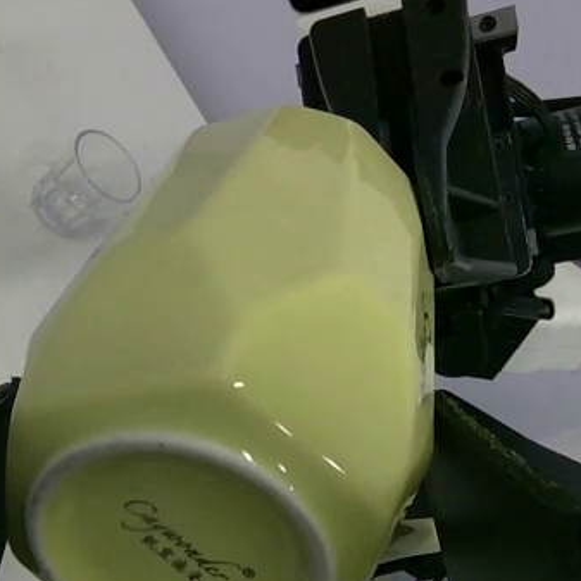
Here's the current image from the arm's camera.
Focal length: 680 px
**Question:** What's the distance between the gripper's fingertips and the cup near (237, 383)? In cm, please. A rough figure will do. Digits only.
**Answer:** 6

